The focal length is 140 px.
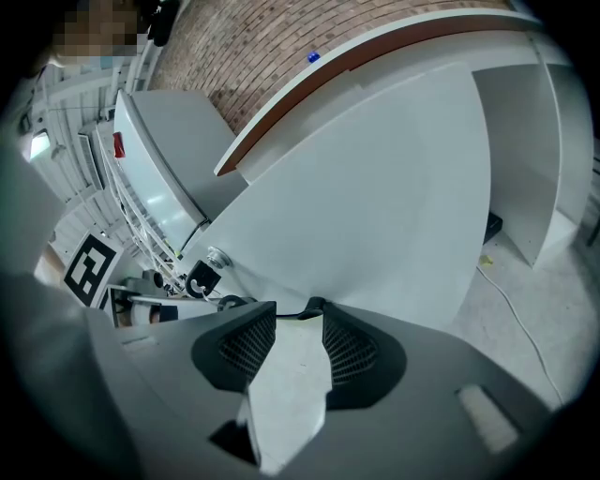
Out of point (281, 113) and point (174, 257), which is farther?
point (174, 257)

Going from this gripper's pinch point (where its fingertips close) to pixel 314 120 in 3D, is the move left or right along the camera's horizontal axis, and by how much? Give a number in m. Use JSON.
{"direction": "right", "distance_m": 0.032}

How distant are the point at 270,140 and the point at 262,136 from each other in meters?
0.022

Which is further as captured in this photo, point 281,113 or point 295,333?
point 295,333

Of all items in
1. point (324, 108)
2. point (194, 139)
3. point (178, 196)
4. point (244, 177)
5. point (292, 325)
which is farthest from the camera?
point (292, 325)

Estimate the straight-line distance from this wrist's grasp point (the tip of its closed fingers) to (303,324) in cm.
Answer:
69.2

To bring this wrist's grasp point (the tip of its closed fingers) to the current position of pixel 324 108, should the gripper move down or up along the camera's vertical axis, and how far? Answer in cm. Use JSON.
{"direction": "up", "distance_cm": 27.5}

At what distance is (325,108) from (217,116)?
2.862 feet

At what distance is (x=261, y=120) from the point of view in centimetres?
19.1

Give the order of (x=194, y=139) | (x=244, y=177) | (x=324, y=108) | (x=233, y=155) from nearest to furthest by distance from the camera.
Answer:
1. (x=324, y=108)
2. (x=233, y=155)
3. (x=244, y=177)
4. (x=194, y=139)

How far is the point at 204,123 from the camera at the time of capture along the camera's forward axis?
21.92 inches

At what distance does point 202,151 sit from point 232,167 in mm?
421

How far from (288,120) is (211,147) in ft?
1.928

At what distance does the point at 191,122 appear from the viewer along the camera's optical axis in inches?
19.39

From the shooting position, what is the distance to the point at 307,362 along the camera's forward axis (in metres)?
0.495

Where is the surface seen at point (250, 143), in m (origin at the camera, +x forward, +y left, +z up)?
(0.260, 0.106, 0.196)

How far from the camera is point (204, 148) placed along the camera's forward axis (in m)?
0.538

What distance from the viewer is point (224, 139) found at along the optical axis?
649 mm

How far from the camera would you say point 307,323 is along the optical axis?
65.6 cm

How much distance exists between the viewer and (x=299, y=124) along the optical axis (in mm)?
225

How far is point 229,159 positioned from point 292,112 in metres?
0.159

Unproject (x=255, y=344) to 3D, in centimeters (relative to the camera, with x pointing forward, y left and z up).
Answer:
(7.1, 2.7, -6.5)

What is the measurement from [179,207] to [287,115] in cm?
48.9

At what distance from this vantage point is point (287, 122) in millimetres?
228

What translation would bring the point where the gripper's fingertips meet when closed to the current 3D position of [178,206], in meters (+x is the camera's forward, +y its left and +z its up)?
(0.320, 0.446, 0.164)

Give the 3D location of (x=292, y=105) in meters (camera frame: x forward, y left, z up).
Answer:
(0.200, 0.014, 0.234)
